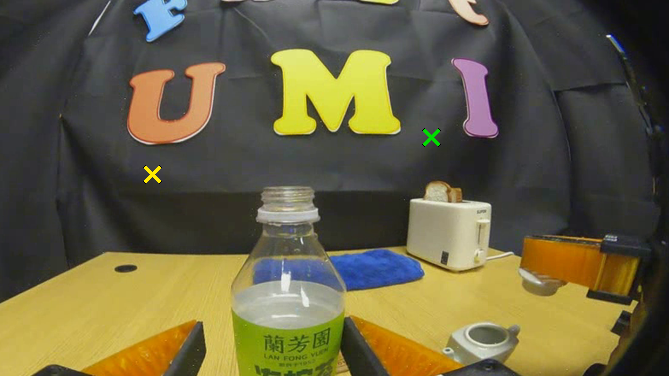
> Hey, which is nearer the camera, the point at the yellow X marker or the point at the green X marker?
the point at the yellow X marker
